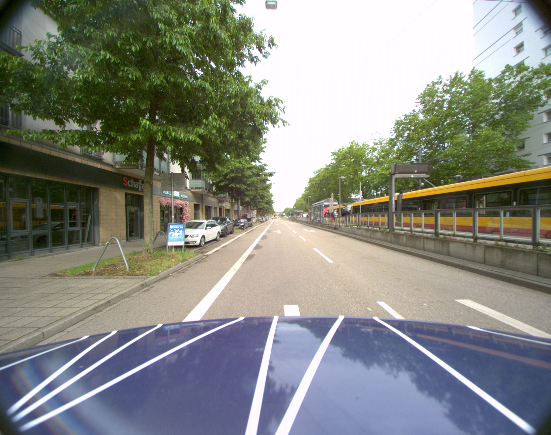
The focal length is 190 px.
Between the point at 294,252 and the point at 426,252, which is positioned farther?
the point at 294,252

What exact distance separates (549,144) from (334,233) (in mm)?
32480

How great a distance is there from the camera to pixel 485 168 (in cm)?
2685

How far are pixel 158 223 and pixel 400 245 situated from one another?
15.6 m

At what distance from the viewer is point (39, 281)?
198 inches

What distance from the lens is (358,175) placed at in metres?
42.4

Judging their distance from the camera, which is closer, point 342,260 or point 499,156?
point 342,260

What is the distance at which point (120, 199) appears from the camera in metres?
11.1

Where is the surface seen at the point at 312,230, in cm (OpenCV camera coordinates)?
(385, 120, 2073)

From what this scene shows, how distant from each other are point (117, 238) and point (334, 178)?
148 ft

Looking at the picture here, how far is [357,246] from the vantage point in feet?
32.6

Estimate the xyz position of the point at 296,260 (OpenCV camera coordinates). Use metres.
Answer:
(0.77, 1.56, 7.50)

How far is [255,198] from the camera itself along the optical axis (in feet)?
131

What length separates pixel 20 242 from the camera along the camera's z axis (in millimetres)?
8755

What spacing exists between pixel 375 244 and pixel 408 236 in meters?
1.82

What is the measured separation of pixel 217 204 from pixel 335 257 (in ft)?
79.5

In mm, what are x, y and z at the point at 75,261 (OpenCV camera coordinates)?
(-7463, 1543, 7201)

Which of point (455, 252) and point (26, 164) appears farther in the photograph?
point (26, 164)

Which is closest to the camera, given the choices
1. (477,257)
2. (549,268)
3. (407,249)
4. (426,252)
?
(549,268)

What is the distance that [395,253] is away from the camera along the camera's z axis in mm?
7771

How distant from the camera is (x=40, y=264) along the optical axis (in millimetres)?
6698

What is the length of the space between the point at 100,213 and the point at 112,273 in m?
6.26

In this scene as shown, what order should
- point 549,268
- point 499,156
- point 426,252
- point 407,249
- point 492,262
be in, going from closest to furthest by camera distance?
point 549,268, point 492,262, point 426,252, point 407,249, point 499,156
